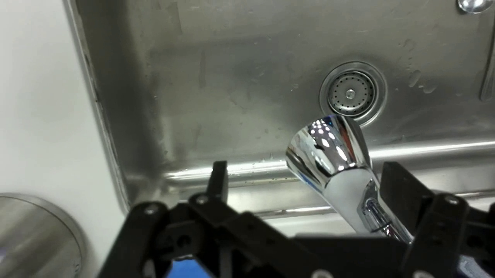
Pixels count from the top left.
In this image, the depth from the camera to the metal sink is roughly 478 millimetres.
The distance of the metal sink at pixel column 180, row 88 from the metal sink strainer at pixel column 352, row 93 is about 294 millimetres.
